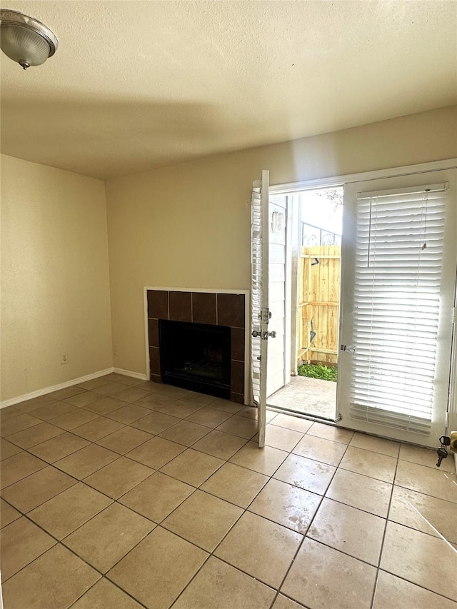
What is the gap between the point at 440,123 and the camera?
7.66ft

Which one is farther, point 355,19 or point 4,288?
point 4,288

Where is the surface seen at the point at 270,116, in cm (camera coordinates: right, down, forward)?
(31, -141, 246)

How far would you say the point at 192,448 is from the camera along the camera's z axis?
2.55 metres

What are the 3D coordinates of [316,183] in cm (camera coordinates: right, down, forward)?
(77, -105, 285)

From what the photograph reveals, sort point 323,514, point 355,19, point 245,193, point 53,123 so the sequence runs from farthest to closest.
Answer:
point 245,193
point 53,123
point 323,514
point 355,19

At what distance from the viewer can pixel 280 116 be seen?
2.46m

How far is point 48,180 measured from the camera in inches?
143

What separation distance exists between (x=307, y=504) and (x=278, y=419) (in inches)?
45.2

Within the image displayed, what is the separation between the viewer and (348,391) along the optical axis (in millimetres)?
2844

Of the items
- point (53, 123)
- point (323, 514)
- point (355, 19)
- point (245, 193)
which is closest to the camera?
point (355, 19)

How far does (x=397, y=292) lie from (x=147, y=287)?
9.05 feet

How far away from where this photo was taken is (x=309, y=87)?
2.07 meters

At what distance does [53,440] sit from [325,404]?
2578 mm

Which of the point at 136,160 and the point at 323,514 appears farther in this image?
the point at 136,160

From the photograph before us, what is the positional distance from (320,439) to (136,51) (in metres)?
2.93

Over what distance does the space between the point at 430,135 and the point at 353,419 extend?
2303 mm

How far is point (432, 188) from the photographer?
2.36m

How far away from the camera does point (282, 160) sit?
3.00 meters

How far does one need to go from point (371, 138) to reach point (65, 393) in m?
3.96

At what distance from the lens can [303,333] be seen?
16.3 feet

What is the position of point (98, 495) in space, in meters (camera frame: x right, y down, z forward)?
(-0.81, 1.19, 2.04)

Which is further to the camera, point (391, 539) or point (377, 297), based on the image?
point (377, 297)
